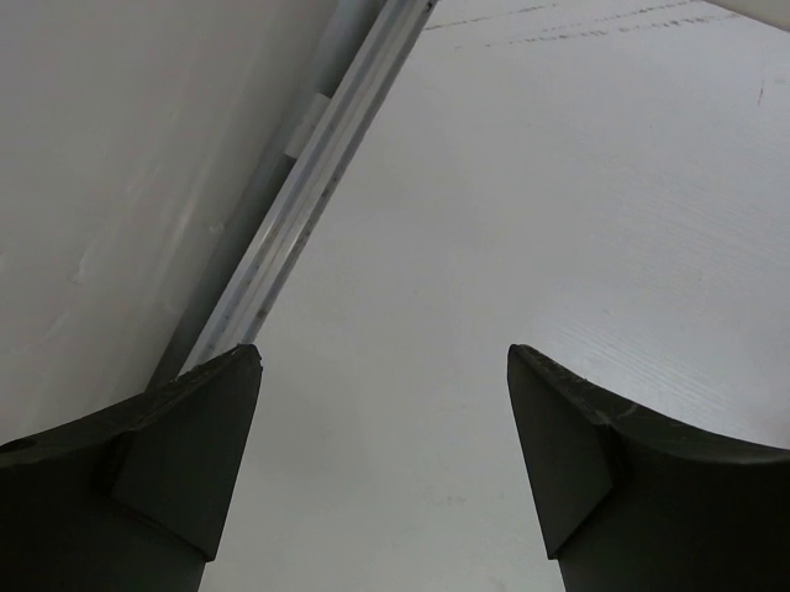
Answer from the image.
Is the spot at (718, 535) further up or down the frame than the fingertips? In the frame, the spot at (718, 535) appears further down.
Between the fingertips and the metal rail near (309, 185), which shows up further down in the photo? In the photo, the fingertips appear further down.
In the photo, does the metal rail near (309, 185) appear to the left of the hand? yep
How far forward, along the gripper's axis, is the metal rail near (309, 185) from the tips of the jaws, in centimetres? About 27.3 cm, forward only.
